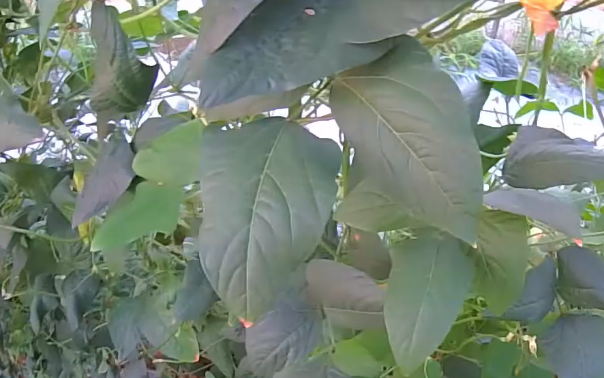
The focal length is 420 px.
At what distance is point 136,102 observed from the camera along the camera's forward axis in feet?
1.25

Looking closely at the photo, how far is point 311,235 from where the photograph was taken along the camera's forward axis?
192 mm

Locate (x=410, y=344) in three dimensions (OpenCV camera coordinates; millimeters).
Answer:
(70, 103, 257)

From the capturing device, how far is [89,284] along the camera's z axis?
1.933 feet

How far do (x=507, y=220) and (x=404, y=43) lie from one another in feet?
0.50

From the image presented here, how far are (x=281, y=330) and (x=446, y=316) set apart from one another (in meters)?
0.18

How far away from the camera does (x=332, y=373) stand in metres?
0.35

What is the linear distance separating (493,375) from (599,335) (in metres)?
0.32

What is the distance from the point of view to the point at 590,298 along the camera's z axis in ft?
1.05

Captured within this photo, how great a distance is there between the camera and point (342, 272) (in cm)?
35.3

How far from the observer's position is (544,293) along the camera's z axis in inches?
13.30

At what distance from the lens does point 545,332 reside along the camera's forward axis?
0.32 m

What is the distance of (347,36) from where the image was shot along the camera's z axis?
0.705 feet

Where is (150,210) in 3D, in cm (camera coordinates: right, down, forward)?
(-11.7, 1.2, 30.7)

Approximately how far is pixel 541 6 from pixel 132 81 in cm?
32.8

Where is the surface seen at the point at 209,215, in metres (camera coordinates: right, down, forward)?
(-0.045, 0.012, 0.202)
